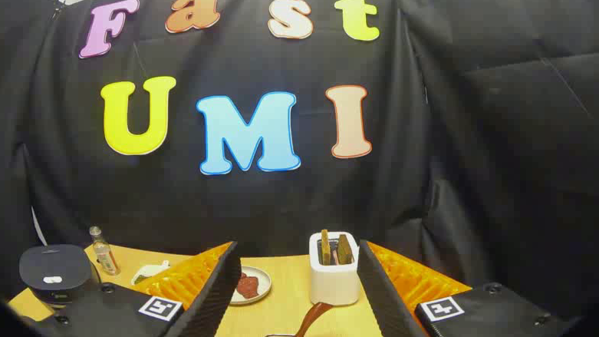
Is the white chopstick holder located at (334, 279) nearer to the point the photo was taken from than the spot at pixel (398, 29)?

Yep

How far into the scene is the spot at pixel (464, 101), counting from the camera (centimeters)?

75.5 centimeters

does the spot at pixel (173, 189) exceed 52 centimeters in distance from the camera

Yep

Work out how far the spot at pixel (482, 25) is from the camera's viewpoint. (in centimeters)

55.6 centimeters

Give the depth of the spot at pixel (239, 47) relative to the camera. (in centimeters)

81.2 centimeters

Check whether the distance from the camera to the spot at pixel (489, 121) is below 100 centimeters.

Yep

